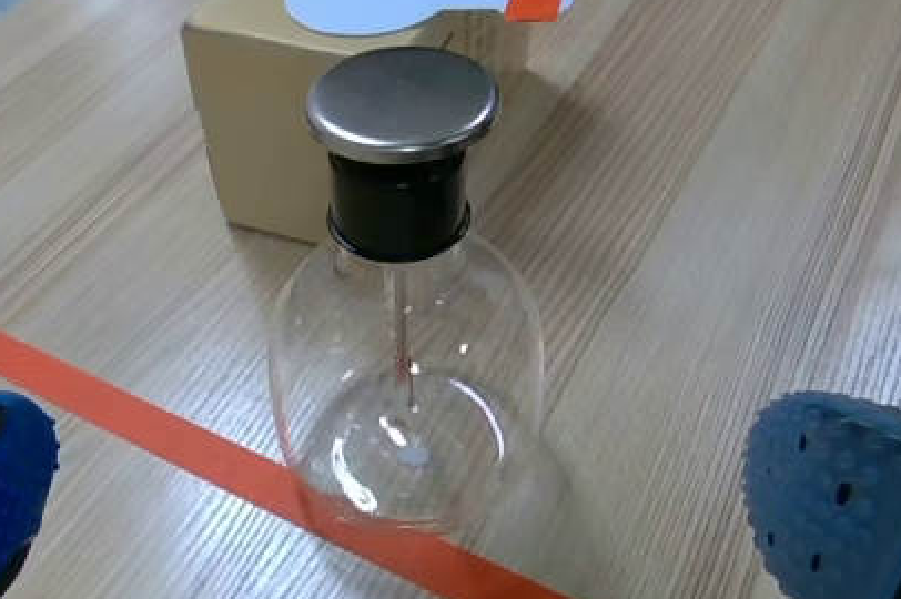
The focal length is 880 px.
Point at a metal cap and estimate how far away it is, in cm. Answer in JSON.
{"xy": [393, 105], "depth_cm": 21.5}
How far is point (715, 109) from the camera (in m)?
0.438
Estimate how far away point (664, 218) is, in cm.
39.4
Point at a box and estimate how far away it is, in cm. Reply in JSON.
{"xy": [254, 65], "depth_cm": 34.9}
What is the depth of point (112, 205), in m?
0.445
